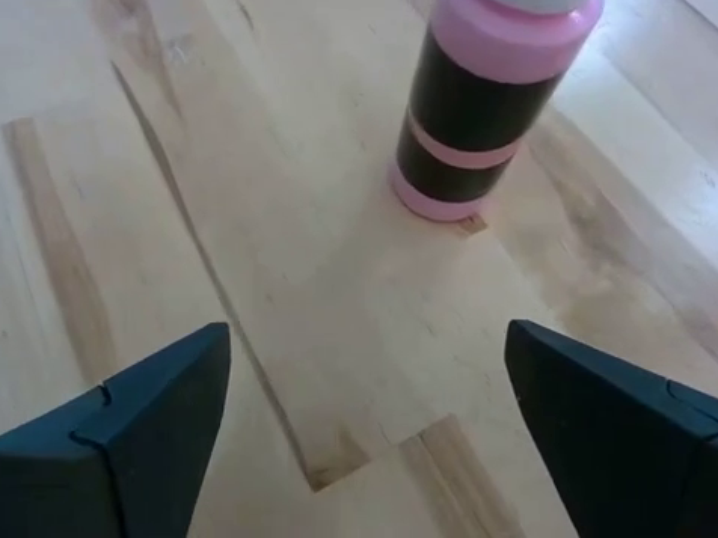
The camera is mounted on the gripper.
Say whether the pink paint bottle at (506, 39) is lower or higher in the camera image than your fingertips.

In the camera image, the pink paint bottle at (506, 39) appears higher than the fingertips.

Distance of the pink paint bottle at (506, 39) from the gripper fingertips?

6.8 centimeters away.

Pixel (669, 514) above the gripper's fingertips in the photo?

No.

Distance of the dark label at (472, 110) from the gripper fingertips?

5.8 centimeters away.

